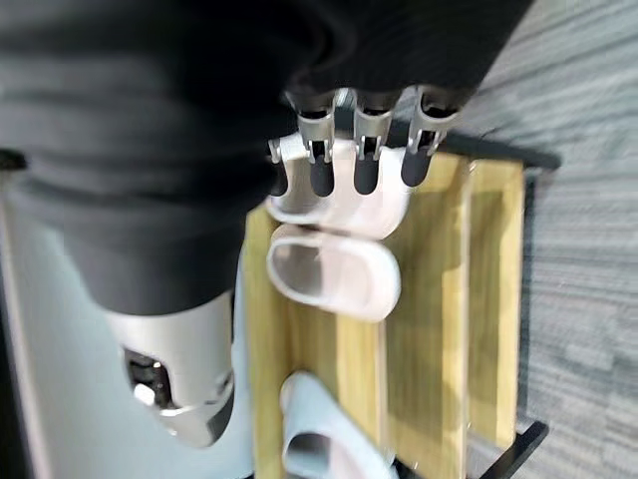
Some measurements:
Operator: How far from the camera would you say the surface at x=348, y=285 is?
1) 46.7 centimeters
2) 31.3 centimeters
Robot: 2) 31.3 centimeters
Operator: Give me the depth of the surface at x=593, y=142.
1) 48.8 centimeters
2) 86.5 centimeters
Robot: 1) 48.8 centimeters
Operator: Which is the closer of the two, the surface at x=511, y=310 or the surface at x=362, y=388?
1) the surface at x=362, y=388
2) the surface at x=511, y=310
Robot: 1) the surface at x=362, y=388
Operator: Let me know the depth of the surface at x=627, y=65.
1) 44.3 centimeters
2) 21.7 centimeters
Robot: 1) 44.3 centimeters
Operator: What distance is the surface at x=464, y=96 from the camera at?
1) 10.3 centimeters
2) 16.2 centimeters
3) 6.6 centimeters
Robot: 1) 10.3 centimeters
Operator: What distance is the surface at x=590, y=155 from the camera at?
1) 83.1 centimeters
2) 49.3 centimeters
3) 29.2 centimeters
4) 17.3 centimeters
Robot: 2) 49.3 centimeters
